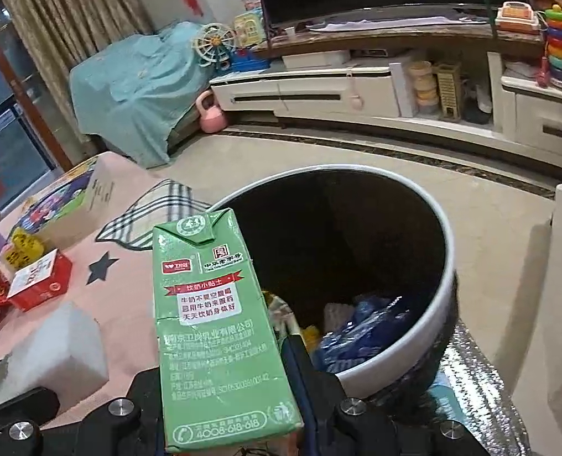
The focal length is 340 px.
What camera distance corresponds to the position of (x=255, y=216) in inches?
11.75

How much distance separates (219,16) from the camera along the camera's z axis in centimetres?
178.6

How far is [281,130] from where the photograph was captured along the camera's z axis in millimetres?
1693

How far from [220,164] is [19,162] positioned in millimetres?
3048

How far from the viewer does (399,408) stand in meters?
0.154

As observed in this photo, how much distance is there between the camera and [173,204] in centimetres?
39.4

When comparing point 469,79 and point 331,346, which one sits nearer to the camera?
point 331,346

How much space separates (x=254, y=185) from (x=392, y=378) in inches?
7.73

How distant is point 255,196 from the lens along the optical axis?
294 mm

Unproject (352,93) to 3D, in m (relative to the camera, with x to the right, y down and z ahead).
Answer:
(0.292, -0.530, 1.250)

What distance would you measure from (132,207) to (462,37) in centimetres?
104.5

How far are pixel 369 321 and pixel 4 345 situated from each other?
0.397 metres

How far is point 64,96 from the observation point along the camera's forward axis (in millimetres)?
2062

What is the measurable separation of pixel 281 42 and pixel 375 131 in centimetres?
57.8

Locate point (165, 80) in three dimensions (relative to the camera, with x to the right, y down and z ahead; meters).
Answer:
(-0.631, -0.862, 1.744)

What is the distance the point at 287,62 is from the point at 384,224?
1366 millimetres

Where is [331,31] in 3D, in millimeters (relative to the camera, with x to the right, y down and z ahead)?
(235, -819, 1241)

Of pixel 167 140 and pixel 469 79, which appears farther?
pixel 167 140

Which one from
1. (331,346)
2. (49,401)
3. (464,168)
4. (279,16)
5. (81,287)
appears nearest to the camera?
(49,401)

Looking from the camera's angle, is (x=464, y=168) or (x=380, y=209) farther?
(x=464, y=168)

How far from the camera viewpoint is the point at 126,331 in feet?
0.784

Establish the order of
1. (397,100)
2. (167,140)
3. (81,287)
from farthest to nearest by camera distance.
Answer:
(167,140) → (397,100) → (81,287)

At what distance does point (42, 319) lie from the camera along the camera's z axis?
0.298 m
